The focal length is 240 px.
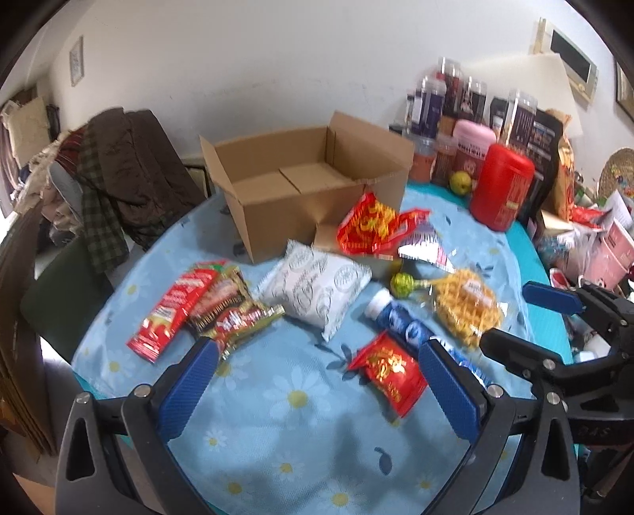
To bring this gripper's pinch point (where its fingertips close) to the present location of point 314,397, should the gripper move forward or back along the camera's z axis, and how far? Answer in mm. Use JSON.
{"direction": "forward", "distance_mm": 49}

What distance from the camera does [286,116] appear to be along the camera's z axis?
0.64 meters

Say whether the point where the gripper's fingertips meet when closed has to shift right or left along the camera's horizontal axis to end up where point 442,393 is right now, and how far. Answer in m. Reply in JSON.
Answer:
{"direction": "right", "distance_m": 0.051}

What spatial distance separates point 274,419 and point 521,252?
1.493 ft

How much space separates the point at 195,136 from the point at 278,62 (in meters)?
0.47

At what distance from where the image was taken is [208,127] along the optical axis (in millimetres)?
742

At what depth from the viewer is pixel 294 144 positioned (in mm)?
432

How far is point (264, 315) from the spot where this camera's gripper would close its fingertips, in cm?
8.1

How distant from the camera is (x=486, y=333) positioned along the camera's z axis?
4.61 inches

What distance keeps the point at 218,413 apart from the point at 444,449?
191 mm

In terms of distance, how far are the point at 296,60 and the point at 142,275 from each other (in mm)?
669

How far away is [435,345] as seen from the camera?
0.10 meters

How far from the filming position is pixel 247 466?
0.13m

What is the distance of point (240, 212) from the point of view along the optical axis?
0.25 meters

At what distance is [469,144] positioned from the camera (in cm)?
39.7

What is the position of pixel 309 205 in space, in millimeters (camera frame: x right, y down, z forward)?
(-7, -68, 257)

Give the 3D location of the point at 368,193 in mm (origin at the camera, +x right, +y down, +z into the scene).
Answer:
(63, -91, 280)

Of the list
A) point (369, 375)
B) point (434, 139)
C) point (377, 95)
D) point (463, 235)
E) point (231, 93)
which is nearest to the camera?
point (369, 375)

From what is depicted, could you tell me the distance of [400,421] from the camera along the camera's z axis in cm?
16.3

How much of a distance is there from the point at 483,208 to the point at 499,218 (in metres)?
0.04

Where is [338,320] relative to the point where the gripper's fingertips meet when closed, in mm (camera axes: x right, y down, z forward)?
(20, 11, 80)

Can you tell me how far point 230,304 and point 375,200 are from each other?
0.668 feet

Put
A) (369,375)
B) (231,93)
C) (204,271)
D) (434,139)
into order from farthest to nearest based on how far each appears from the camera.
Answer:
(231,93)
(434,139)
(204,271)
(369,375)

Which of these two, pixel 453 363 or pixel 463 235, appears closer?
pixel 453 363

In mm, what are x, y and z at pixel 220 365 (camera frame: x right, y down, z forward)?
(-85, 87, 194)

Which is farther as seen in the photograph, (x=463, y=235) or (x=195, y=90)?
(x=195, y=90)
